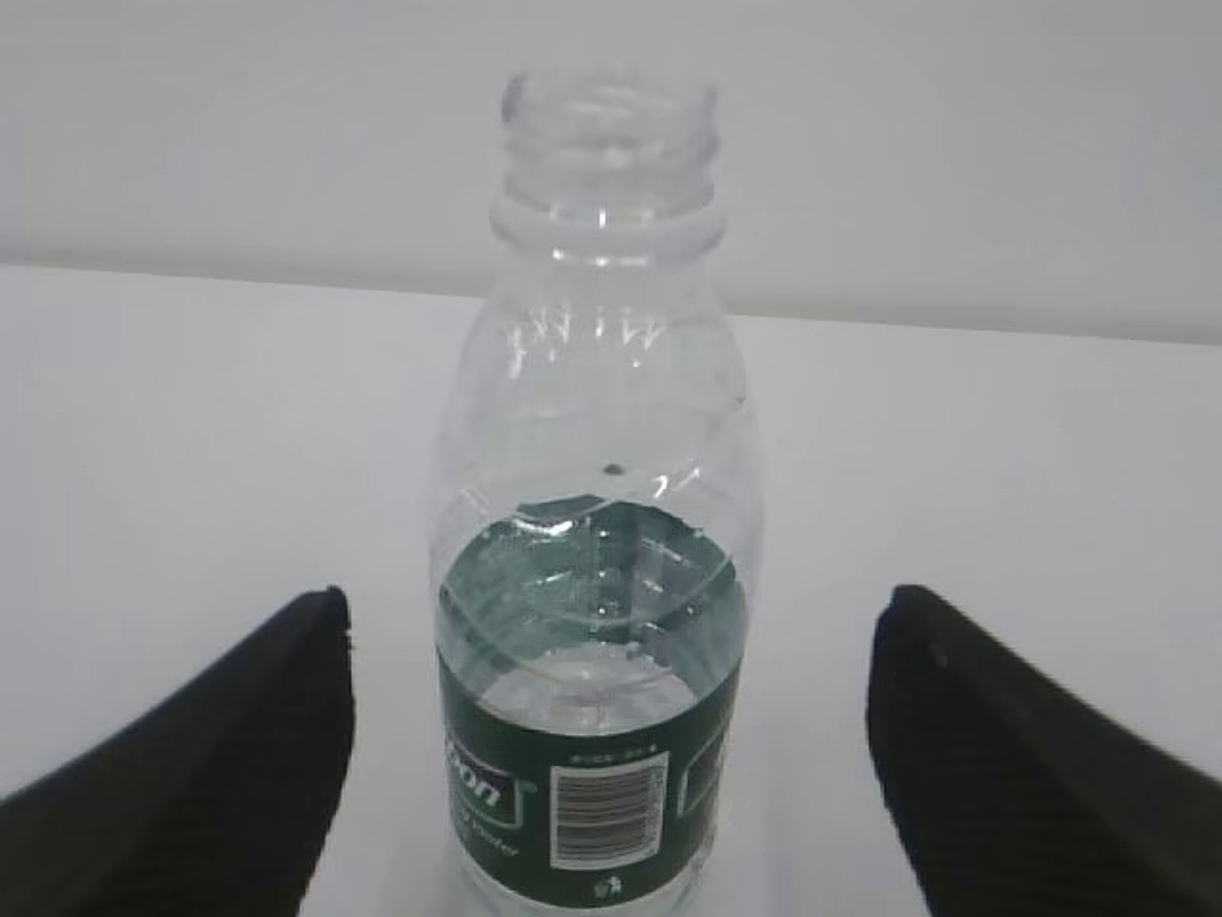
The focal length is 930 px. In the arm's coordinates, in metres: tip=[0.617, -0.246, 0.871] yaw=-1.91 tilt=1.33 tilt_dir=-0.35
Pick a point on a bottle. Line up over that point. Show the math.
Bottle: at (596, 545)
Going straight down, the gripper lands: below the picture
Error right in the picture ≈ -0.001 m
Error up in the picture ≈ 0.024 m
Picture right, in the arm's axes = (cos(yaw), sin(yaw)) = (cos(-1.91), sin(-1.91)) = (-0.333, -0.943)
Picture up, in the arm's axes = (-sin(yaw), cos(yaw)) = (0.943, -0.333)
Move = error right × picture right + error up × picture up = -0.001 × (-0.333, -0.943) + 0.024 × (0.943, -0.333) = (0.023, -0.007) m
Target = tip + move = (0.617, -0.246) + (0.023, -0.007) = (0.640, -0.253) m
Distance to move = √(0.023² + (-0.007)²) = 0.024 m
Lined up to begin with (within 0.02 m)? 0.024 ≥ 0.02, so no
